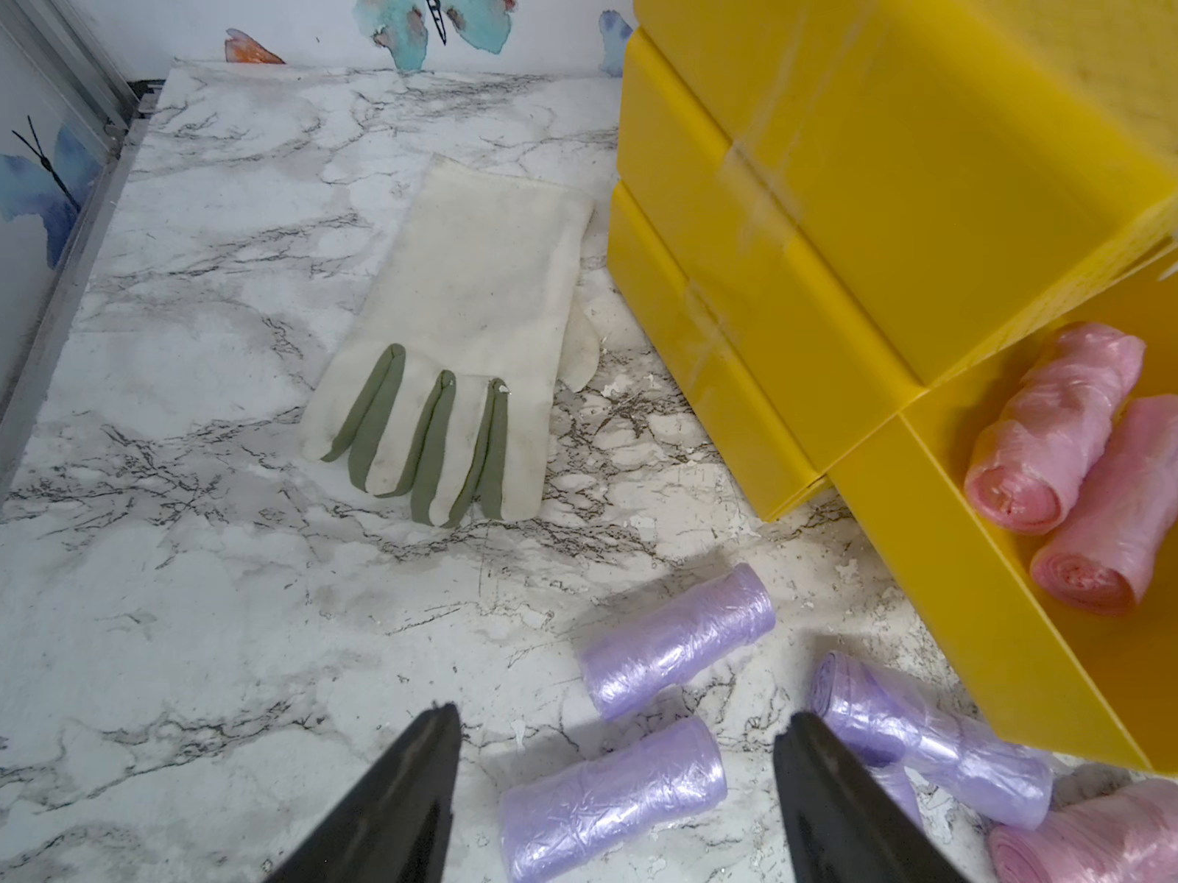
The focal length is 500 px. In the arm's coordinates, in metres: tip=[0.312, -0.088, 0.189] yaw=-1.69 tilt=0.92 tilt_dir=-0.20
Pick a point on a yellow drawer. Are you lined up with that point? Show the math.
Yellow drawer: at (770, 467)
Spot straight below the gripper: (577, 713)
Error right in the image ≈ 0.098 m
Error up in the image ≈ 0.110 m
Image right, in the arm's axes = (cos(yaw), sin(yaw)) = (cos(-1.69), sin(-1.69)) = (-0.119, -0.993)
Image up, in the arm's axes = (-sin(yaw), cos(yaw)) = (0.993, -0.119)
Move = error right × image right + error up × image up = 0.098 × (-0.119, -0.993) + 0.110 × (0.993, -0.119) = (0.098, -0.110) m
Target = tip + move = (0.312, -0.088) + (0.098, -0.110) = (0.410, -0.198) m
Distance to move = √(0.098² + (-0.110)²) = 0.147 m
Lined up (within 0.02 m)? 0.147 ≥ 0.02, so no
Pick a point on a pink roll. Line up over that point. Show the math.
Pink roll: at (1035, 455)
Spot straight below the gripper: (577, 713)
Error right in the image ≈ 0.186 m
Error up in the image ≈ 0.093 m
Image right, in the arm's axes = (cos(yaw), sin(yaw)) = (cos(-1.69), sin(-1.69)) = (-0.119, -0.993)
Image up, in the arm's axes = (-sin(yaw), cos(yaw)) = (0.993, -0.119)
Move = error right × image right + error up × image up = 0.186 × (-0.119, -0.993) + 0.093 × (0.993, -0.119) = (0.070, -0.196) m
Target = tip + move = (0.312, -0.088) + (0.070, -0.196) = (0.382, -0.284) m
Distance to move = √(0.070² + (-0.196)²) = 0.208 m
Lined up already (within 0.02 m)? 0.208 ≥ 0.02, so no
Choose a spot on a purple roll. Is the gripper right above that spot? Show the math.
Purple roll: at (588, 807)
Spot straight below the gripper: (577, 713)
Error right in the image ≈ 0.004 m
Error up in the image ≈ -0.034 m
Image right, in the arm's axes = (cos(yaw), sin(yaw)) = (cos(-1.69), sin(-1.69)) = (-0.119, -0.993)
Image up, in the arm's axes = (-sin(yaw), cos(yaw)) = (0.993, -0.119)
Move = error right × image right + error up × image up = 0.004 × (-0.119, -0.993) + (-0.034) × (0.993, -0.119) = (-0.034, 0.000) m
Target = tip + move = (0.312, -0.088) + (-0.034, 0.000) = (0.278, -0.088) m
Distance to move = √((-0.034)² + 0.000²) = 0.034 m
Lined up (within 0.02 m)? 0.034 ≥ 0.02, so no
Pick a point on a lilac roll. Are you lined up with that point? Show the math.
Lilac roll: at (873, 706)
Spot straight below the gripper: (577, 713)
Error right in the image ≈ 0.142 m
Error up in the image ≈ 0.003 m
Image right, in the arm's axes = (cos(yaw), sin(yaw)) = (cos(-1.69), sin(-1.69)) = (-0.119, -0.993)
Image up, in the arm's axes = (-sin(yaw), cos(yaw)) = (0.993, -0.119)
Move = error right × image right + error up × image up = 0.142 × (-0.119, -0.993) + 0.003 × (0.993, -0.119) = (-0.014, -0.141) m
Target = tip + move = (0.312, -0.088) + (-0.014, -0.141) = (0.298, -0.229) m
Distance to move = √((-0.014)² + (-0.141)²) = 0.142 m
Lined up (within 0.02 m)? 0.142 ≥ 0.02, so no
